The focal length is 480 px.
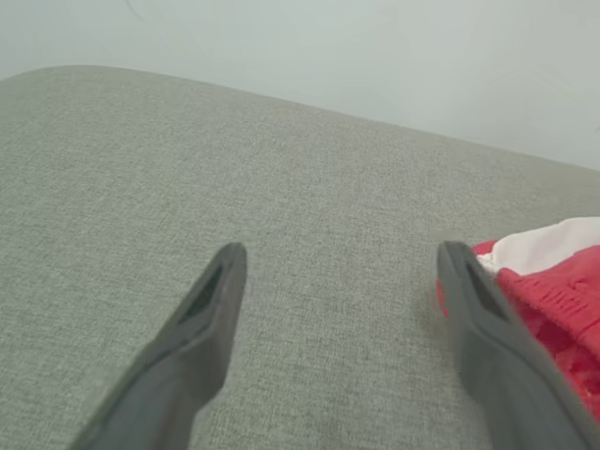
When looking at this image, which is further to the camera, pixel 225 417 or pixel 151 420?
pixel 225 417

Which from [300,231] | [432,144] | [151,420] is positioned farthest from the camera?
[432,144]

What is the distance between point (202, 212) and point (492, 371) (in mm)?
213

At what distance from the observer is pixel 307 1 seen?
1.817 ft

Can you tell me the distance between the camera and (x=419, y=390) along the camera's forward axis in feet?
0.627

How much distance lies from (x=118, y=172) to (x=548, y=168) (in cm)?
34.0

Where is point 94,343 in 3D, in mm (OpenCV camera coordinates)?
(-83, 48, 196)

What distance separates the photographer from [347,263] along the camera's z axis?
0.245 meters

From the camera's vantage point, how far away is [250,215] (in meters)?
0.269

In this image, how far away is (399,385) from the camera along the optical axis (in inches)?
7.57

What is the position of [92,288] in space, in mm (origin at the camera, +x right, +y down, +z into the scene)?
(-93, 28, 218)

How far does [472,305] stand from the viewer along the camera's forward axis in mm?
84

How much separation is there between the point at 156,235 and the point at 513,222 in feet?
0.713

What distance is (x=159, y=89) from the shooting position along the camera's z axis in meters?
0.407

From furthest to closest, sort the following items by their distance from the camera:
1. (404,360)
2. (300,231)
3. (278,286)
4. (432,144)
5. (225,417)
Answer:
(432,144)
(300,231)
(278,286)
(404,360)
(225,417)

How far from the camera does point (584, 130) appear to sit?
0.574 metres

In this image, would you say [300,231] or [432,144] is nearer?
[300,231]

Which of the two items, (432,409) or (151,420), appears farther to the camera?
(432,409)

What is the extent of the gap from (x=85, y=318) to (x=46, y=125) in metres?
0.192

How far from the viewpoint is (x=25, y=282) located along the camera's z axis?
0.715ft

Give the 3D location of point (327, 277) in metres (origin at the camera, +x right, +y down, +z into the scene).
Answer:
(0.014, 0.026, 0.236)

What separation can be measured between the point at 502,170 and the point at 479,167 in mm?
20

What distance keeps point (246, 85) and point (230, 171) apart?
1.119 feet
